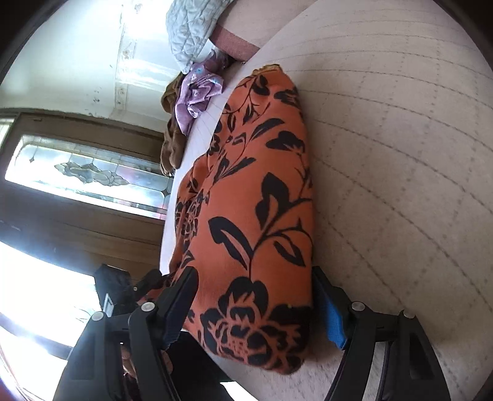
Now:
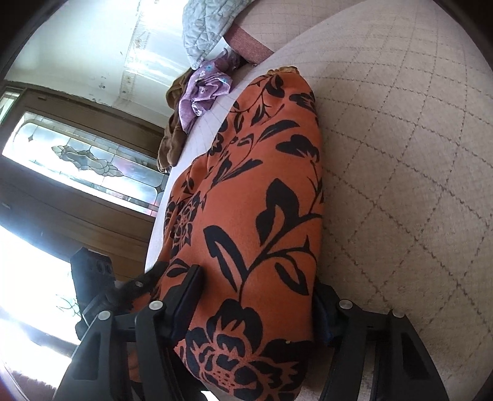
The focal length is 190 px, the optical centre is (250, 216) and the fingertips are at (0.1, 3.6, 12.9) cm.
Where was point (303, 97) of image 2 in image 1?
[287, 93]
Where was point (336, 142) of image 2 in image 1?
[318, 130]
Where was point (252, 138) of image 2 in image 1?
[244, 136]
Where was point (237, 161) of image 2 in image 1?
[234, 159]
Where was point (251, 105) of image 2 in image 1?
[241, 105]
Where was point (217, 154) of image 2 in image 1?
[215, 154]
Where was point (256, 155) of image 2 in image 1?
[250, 154]
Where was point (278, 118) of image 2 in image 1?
[266, 117]
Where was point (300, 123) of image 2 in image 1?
[285, 120]
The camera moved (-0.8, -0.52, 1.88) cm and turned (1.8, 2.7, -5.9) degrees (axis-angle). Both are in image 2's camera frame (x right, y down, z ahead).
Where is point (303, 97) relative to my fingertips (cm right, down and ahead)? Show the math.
Match in image 1: (287, 93)
Lens distortion: too large to triangulate
Estimated depth ~ 12.8 cm
Right of the camera ~ 4.3 cm
Down from the camera ~ -9.7 cm
From the fingertips = (right, down, depth) - fingertips = (4.3, -9.7, 12.8) - (0.1, 3.6, 12.9) = (4.2, -13.3, -0.1) cm
Is that point where the fingertips would close? no
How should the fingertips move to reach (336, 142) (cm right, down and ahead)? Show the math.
Match in image 1: (318, 130)
Lens distortion: large, but it has little effect on this depth
Without the rotation = (318, 130) rotated by (-1.8, -2.7, 5.9) degrees = (315, 145)
Shift in x = 315 - 336 = -21 px
Pixels from centre = 315 - 250 = 65 px
Depth = (focal length * move right - pixels from centre * move ahead) / shift = (190 * (-0.8) - 65 * 1.88) / (-21) = (-152 - 122.2) / (-21) = -274.2 / (-21) = 13.1 cm
Right of the camera ~ 6.8 cm
Down from the camera ~ -5.8 cm
From the fingertips = (right, down, depth) - fingertips = (6.8, -5.8, 13.1) - (0.1, 3.6, 12.9) = (6.7, -9.4, 0.2) cm
Is that point where the fingertips would close? no
